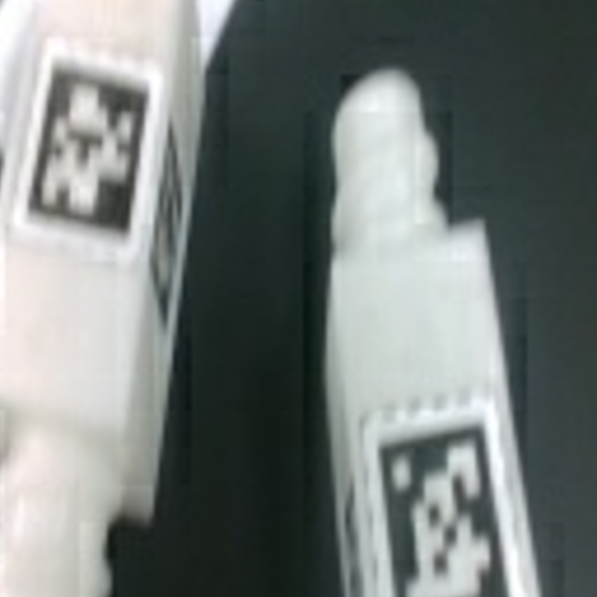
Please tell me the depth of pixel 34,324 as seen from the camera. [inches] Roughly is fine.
5 inches
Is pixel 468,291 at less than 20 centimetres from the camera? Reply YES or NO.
YES
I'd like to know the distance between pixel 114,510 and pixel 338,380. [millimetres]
46 millimetres
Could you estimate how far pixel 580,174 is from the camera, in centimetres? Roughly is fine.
18 centimetres
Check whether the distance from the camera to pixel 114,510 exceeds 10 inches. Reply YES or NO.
NO
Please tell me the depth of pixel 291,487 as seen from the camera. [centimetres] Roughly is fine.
16 centimetres
